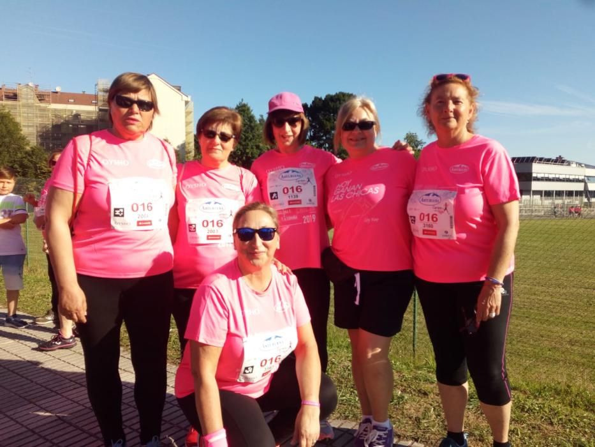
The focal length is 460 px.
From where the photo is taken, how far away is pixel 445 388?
277 cm

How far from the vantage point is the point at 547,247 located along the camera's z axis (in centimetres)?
1758

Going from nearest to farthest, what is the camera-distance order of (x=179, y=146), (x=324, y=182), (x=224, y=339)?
(x=224, y=339), (x=324, y=182), (x=179, y=146)

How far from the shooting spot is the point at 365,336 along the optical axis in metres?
2.79

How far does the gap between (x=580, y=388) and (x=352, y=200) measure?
8.55ft

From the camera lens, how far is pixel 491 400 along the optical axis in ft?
8.25

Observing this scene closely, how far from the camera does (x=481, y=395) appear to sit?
255 cm

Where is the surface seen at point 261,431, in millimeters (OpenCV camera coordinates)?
(-172, 997, 2195)

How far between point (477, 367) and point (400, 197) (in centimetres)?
106

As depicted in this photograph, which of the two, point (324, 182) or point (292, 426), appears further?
point (324, 182)

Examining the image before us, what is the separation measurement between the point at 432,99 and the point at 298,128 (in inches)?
36.5

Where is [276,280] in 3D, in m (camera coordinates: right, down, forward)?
(-0.11, 0.31, 2.47)

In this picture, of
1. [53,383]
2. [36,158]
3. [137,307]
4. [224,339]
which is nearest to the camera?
[224,339]

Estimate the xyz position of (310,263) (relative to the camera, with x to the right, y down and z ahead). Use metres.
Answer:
(0.08, 0.26, 3.04)

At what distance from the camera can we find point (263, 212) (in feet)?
7.72

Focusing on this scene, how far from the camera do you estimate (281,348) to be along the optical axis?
93.1 inches

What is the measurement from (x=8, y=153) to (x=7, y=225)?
47988 mm

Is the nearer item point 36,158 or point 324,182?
point 324,182

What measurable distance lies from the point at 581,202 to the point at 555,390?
149ft

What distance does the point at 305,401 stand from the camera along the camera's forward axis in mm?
2367

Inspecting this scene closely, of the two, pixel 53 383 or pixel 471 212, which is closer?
pixel 471 212

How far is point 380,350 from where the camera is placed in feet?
9.02

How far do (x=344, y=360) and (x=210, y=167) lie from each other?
2.36m
